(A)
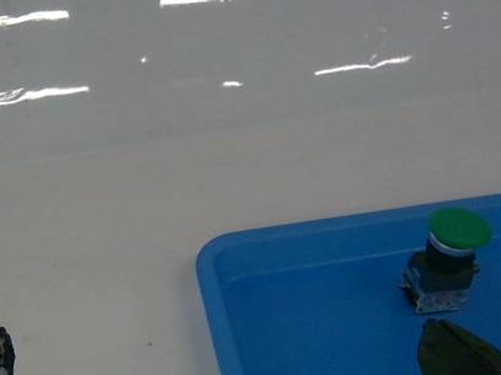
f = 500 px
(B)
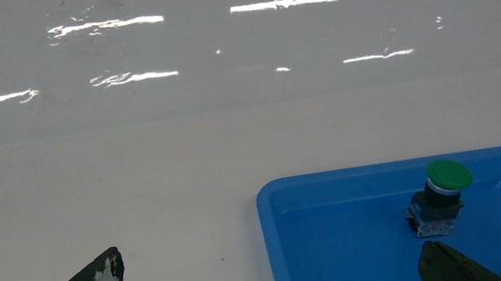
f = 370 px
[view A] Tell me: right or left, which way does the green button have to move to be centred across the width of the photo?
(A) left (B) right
A
